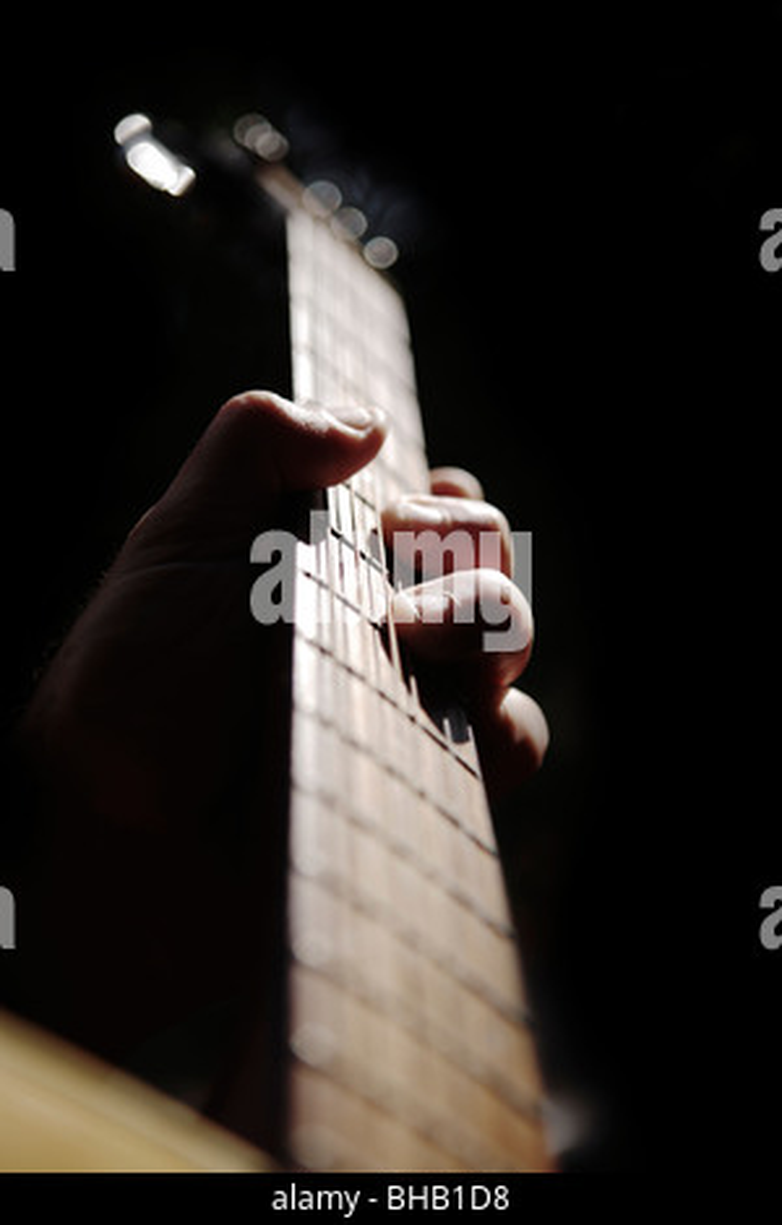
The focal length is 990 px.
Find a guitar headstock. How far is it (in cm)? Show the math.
Position in the image: (243, 173)
Endpoints: (115, 126), (397, 246)
Apparent span = sqrt((397 - 115)**2 + (246 - 126)**2) = 306 px
Actual span ~ 11.9 cm
Depth = focal length * actual span / apparent span = 990 * 11.9 / 306 = 38.5 cm
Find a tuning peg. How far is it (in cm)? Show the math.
Position in the image: (152, 157)
Endpoints: (121, 121), (183, 194)
Apparent span = sqrt((183 - 121)**2 + (194 - 121)**2) = 96 px
Actual span ~ 3.5 cm
Depth = focal length * actual span / apparent span = 990 * 3.5 / 96 = 36.1 cm
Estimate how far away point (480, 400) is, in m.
0.498
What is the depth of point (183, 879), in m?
0.253
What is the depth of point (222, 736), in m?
0.257
